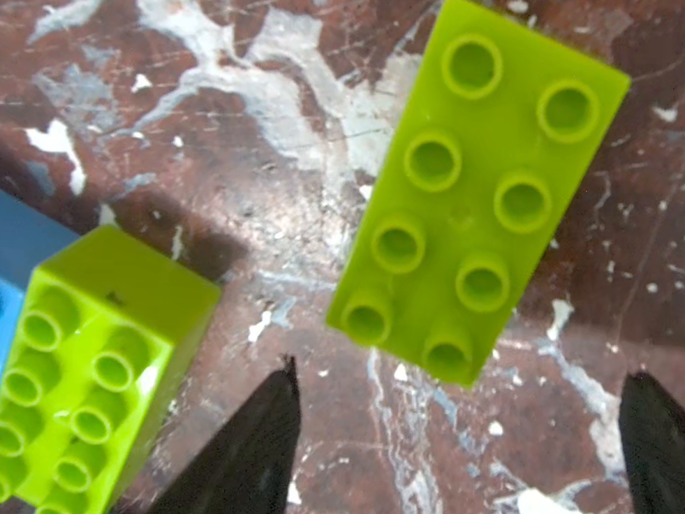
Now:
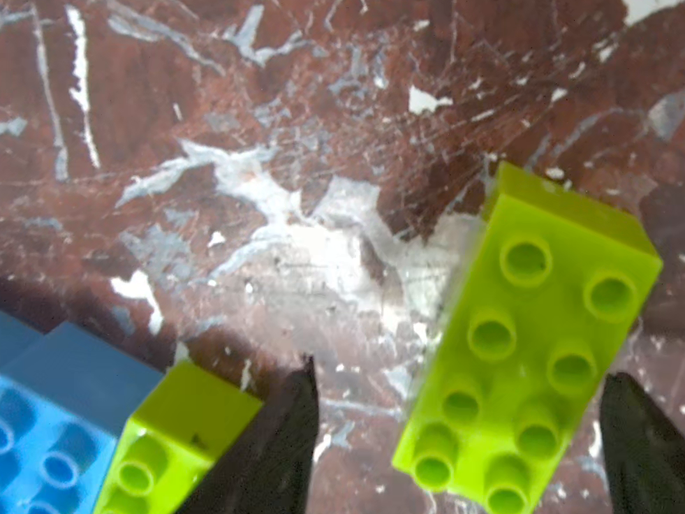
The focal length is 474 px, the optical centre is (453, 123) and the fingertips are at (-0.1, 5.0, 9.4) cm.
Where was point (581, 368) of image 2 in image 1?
[533, 202]
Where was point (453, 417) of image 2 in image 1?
[388, 258]
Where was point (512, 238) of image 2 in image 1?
[457, 40]
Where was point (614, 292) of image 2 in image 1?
[573, 109]
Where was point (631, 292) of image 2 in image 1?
[592, 108]
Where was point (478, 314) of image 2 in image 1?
[418, 135]
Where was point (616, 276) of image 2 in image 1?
[575, 87]
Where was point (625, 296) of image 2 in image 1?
[586, 114]
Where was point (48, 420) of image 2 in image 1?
out of view
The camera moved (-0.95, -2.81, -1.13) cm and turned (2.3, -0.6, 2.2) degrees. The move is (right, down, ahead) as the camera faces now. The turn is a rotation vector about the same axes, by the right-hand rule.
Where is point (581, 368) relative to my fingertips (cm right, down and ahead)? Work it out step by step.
Match in image 1: (533, 202)
Lens distortion: small
Corrected for the turn = (533, 202) rotated by (-2.3, 0.6, -2.2) degrees = (542, 219)
Parallax in y = 219 - 368 = -149 px
Pixels from centre = 219 - 123 = 96 px
Depth = (focal length · move down - pixels from centre · move ahead) / parallax = (474 · (-2.81) - 96 · (-1.13)) / (-149) = (-1331.94 - (-108.48)) / (-149) = -1223.46 / (-149) = 8.2 cm
Right of the camera ≈ 2.2 cm
Down from the camera ≈ 4.0 cm
From the fingertips = (right, down, depth) - fingertips = (2.2, 4.0, 8.2) - (-0.1, 5.0, 9.4) = (2.3, -1.0, -1.2) cm
Between the fingers? maybe
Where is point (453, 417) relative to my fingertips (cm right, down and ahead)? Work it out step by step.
Match in image 1: (388, 258)
Lens distortion: small
Corrected for the turn = (388, 258) rotated by (-2.3, 0.6, -2.2) degrees = (398, 281)
Parallax in y = 281 - 417 = -136 px
Pixels from centre = 281 - 123 = 158 px
Depth = (focal length · move down - pixels from centre · move ahead) / parallax = (474 · (-2.81) - 158 · (-1.13)) / (-136) = (-1331.94 - (-178.54)) / (-136) = -1153.4 / (-136) = 8.5 cm
Right of the camera ≈ 0.0 cm
Down from the camera ≈ 4.9 cm
From the fingertips = (right, down, depth) - fingertips = (0.0, 4.9, 8.5) - (-0.1, 5.0, 9.4) = (0.1, -0.1, -0.9) cm
Between the fingers? yes
